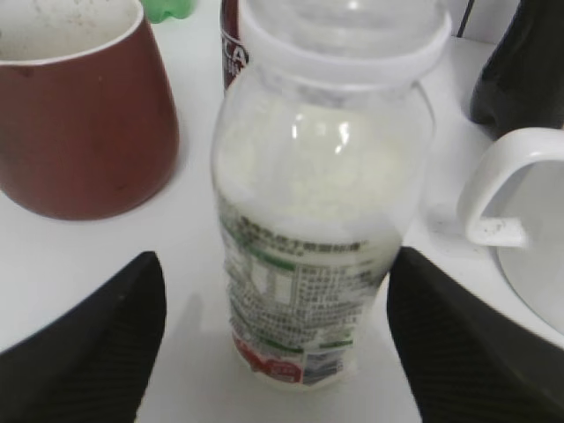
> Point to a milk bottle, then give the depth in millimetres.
(317, 221), 90 mm
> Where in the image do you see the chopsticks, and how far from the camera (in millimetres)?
I don't see the chopsticks anywhere in the frame.
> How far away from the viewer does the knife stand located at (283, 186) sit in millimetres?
I'd need a view that shows the knife stand, and this one doesn't.
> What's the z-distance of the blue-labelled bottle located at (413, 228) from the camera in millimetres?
No blue-labelled bottle in view, so I can't say.
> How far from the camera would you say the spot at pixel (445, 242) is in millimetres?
Approximately 207 mm.
